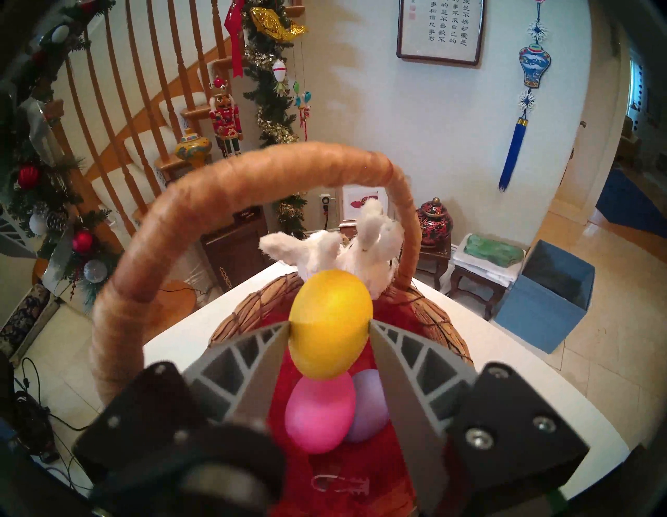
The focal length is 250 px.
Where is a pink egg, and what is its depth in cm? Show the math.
Pixel: (319, 411)
Opposite edges: (284, 417), (355, 410)
Size in the image = sqrt((355 - 284)**2 + (417 - 410)**2) = 71 px
Real size ~ 4.1 cm
Distance = focal length * real size / size in the image = 250 * 4.1 / 71 = 14.4 cm
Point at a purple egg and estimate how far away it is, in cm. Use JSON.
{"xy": [368, 404], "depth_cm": 15.5}
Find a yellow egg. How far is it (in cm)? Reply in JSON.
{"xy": [330, 323], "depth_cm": 11.7}
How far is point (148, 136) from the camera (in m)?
1.004
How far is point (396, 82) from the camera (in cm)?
110.2
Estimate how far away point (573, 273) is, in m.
1.113
